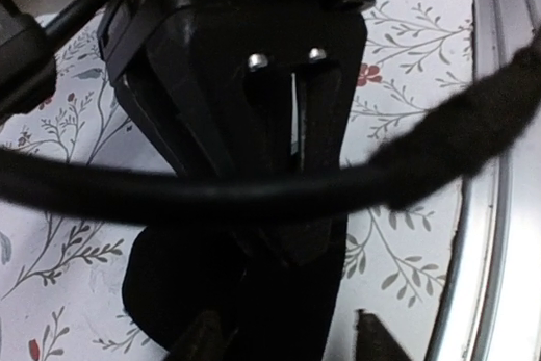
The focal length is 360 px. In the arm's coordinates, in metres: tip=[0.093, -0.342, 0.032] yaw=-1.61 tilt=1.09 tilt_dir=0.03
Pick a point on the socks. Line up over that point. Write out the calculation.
Socks: pixel (180, 286)
Where the gripper would land: (293, 335)
Gap right in the picture ≈ -0.044 m
Gap up in the picture ≈ 0.018 m
Picture right, in the arm's axes = (cos(yaw), sin(yaw)) = (cos(-1.61), sin(-1.61)) = (-0.039, -0.999)
Picture up, in the arm's axes = (-sin(yaw), cos(yaw)) = (0.999, -0.039)
Move = gap right × picture right + gap up × picture up = -0.044 × (-0.039, -0.999) + 0.018 × (0.999, -0.039) = (0.020, 0.043) m
Target = tip + move = (0.093, -0.342) + (0.020, 0.043) = (0.113, -0.299) m
Length of the move = √(0.020² + 0.043²) = 0.047 m
Already lined up (within 0.02 m)? 0.047 ≥ 0.02, so no
